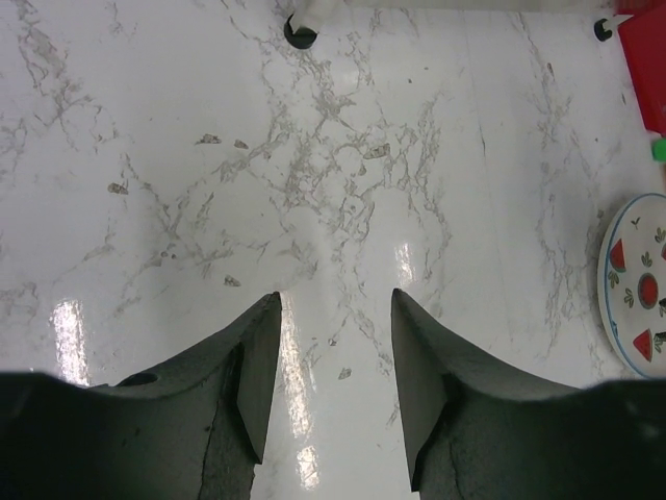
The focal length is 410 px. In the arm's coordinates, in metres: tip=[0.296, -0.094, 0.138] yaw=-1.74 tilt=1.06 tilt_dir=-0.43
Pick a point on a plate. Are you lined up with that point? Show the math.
Plate: at (632, 263)
Spot straight below the gripper: (253, 302)
Offset right in the image ≈ 0.416 m
Offset up in the image ≈ 0.040 m
Image right, in the arm's axes = (cos(yaw), sin(yaw)) = (cos(-1.74), sin(-1.74)) = (-0.168, -0.986)
Image up, in the arm's axes = (-sin(yaw), cos(yaw)) = (0.986, -0.168)
Move = offset right × image right + offset up × image up = 0.416 × (-0.168, -0.986) + 0.040 × (0.986, -0.168) = (-0.030, -0.417) m
Goal = tip + move = (0.296, -0.094) + (-0.030, -0.417) = (0.266, -0.511) m
Length of the move = √((-0.030)² + (-0.417)²) = 0.418 m
Lined up (within 0.02 m)? 0.418 ≥ 0.02, so no
